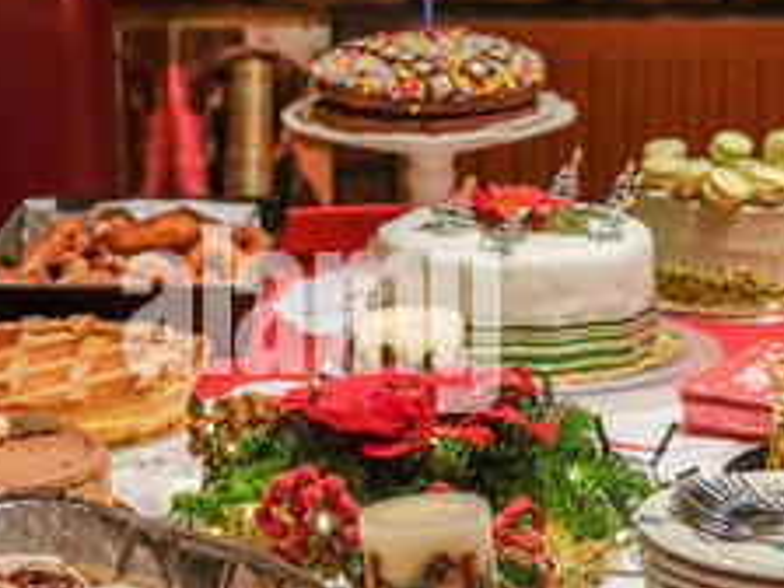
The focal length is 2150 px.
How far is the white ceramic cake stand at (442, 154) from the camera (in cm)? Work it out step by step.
Endpoints: (283, 124), (577, 117)
Real span ≈ 33.7 cm
Span in the image = sqrt((577 - 283)^2 + (124 - 117)^2) = 294 px
Distance = focal length * real span / span in the image = 2150 * 33.7 / 294 = 246.4 cm
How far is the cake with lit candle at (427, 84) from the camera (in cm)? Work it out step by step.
Endpoints: (309, 78), (547, 78)
Real span ≈ 27.1 cm
Span in the image = 547 - 309 = 238 px
Distance = focal length * real span / span in the image = 2150 * 27.1 / 238 = 244.8 cm
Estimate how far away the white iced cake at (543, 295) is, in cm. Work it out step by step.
Endpoints: (379, 292), (657, 300)
Real span ≈ 25.4 cm
Span in the image = sqrt((657 - 379)^2 + (300 - 292)^2) = 278 px
Distance = focal length * real span / span in the image = 2150 * 25.4 / 278 = 196.4 cm
